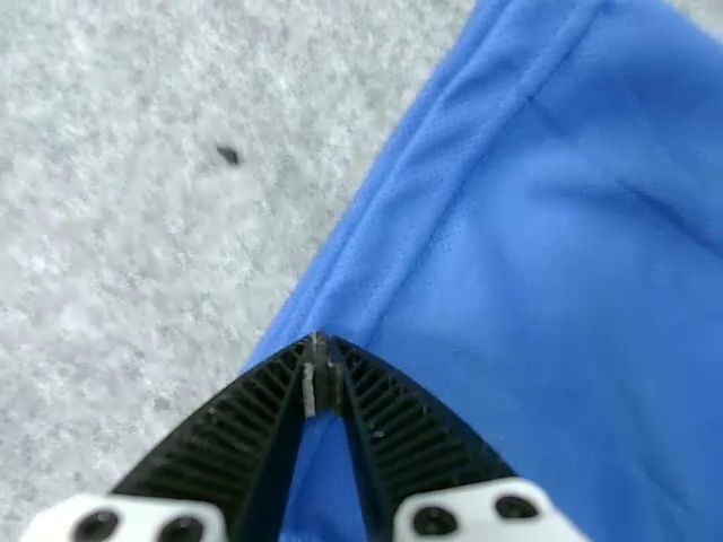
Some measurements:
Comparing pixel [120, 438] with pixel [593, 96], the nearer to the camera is pixel [593, 96].
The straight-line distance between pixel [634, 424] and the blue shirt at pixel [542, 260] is 5.2 cm.
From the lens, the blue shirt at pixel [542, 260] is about 12.5 cm away.
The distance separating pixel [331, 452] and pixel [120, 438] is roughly 5.9 cm.
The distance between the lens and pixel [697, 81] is 11.7 cm.
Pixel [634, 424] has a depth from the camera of 13.5 cm.
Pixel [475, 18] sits 12.1 cm from the camera.
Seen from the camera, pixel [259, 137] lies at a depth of 12.8 cm.
